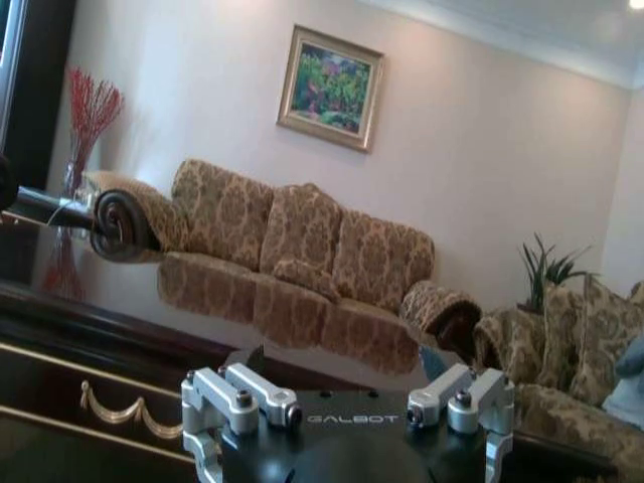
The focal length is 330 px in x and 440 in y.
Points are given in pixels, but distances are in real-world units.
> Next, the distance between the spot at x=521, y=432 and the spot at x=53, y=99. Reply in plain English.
It's about 3.51 m.
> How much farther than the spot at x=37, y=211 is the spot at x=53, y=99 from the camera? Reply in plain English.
By about 0.73 m.
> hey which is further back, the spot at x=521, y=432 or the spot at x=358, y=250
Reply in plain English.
The farther one is the spot at x=358, y=250.
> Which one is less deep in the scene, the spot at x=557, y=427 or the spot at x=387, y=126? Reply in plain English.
the spot at x=557, y=427
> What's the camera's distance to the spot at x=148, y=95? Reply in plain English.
About 2.77 m.
